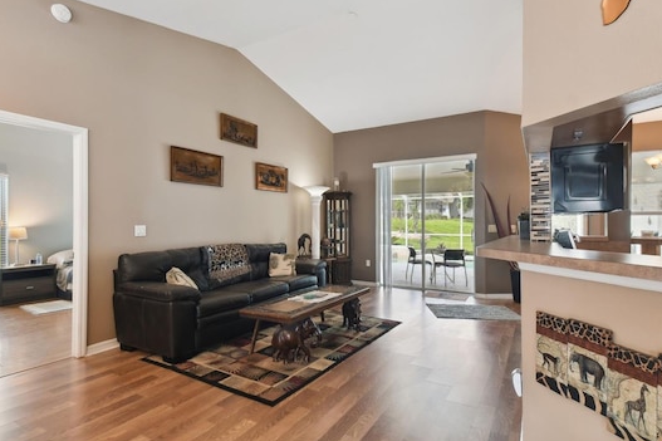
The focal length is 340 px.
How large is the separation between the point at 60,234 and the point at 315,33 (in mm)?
5666

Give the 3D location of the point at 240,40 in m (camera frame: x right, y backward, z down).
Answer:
(-1.19, -4.46, -2.36)

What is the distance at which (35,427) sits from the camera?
2.04m

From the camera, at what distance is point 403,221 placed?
21.7 feet

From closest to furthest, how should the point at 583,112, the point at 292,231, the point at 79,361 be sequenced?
the point at 583,112 → the point at 79,361 → the point at 292,231

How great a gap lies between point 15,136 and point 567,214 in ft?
24.9

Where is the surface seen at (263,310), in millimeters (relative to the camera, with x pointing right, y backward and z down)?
(-614, -3050, 816)

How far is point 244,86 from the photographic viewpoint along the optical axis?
4.99 m

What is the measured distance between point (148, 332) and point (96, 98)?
7.64 feet

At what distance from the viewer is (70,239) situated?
6.25 metres

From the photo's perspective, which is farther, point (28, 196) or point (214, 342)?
point (28, 196)

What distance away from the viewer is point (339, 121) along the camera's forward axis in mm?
6733

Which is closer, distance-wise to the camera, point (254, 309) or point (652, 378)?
point (652, 378)

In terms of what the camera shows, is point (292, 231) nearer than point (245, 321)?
No

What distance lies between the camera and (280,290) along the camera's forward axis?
13.9 feet

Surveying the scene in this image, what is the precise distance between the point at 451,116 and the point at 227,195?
162 inches

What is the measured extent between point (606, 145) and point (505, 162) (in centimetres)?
411

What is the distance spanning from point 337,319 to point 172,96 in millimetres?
3386

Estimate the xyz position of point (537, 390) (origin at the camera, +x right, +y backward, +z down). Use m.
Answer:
(0.95, -1.58, 0.79)

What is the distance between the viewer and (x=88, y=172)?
127 inches

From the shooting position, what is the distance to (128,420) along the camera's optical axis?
212 cm

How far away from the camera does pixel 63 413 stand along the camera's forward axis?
7.18ft

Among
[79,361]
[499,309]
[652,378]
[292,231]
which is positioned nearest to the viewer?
[652,378]
